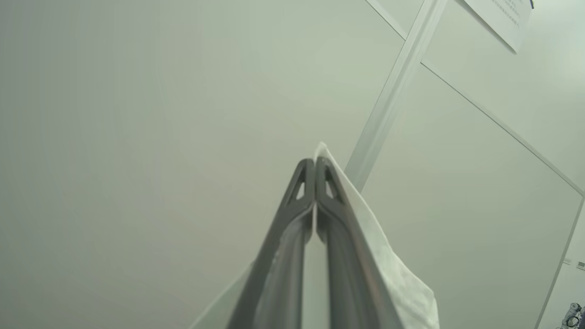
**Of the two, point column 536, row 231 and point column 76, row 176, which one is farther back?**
point column 536, row 231

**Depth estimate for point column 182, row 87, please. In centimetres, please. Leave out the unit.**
46.0

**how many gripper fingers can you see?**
There are two gripper fingers.

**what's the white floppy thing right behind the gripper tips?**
It looks like a piece of white cloth.

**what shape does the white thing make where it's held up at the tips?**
a pointed peak, like a tent

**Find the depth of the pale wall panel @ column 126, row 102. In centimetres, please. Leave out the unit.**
43.1

